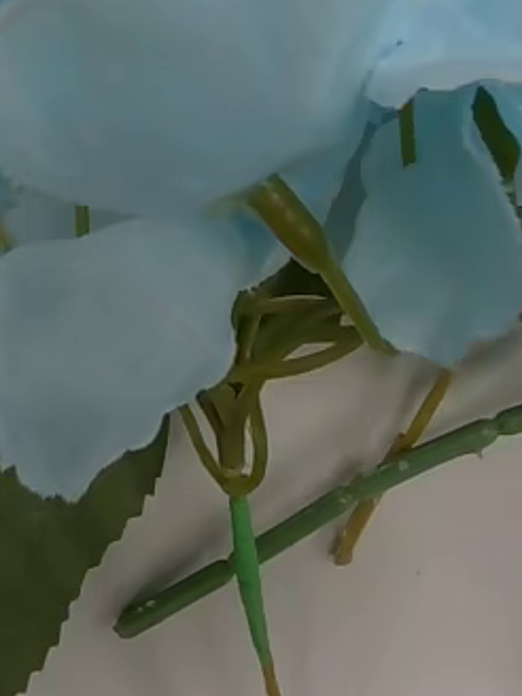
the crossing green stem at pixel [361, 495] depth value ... 0.184 metres
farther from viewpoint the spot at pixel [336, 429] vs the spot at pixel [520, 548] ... The spot at pixel [520, 548]
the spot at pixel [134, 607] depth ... 0.197 metres
